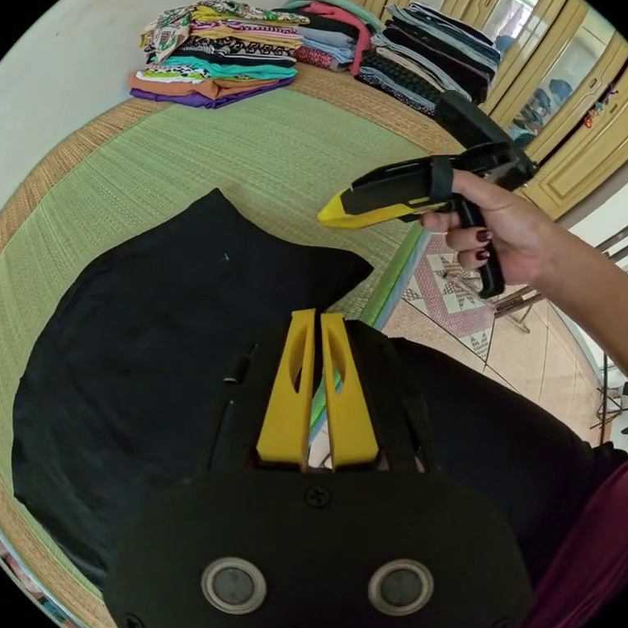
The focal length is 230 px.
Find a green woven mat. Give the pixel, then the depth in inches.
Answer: (266, 158), 18.4 inches
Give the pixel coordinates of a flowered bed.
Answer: not found
